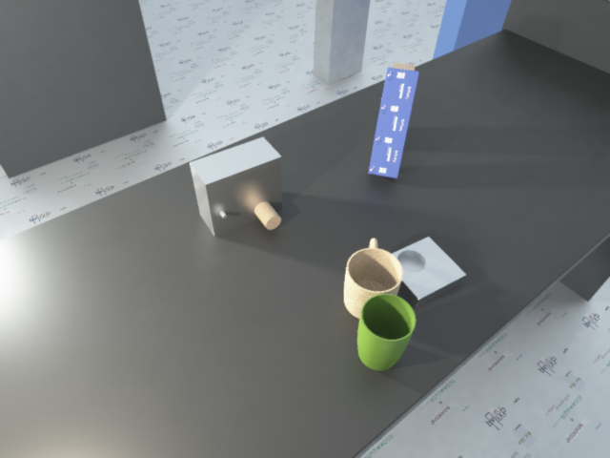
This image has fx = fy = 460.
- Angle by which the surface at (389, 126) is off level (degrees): 64°
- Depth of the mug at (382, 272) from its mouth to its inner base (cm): 7 cm
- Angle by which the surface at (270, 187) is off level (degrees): 90°
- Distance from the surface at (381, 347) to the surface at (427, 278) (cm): 18 cm
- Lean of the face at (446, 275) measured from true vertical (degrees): 90°
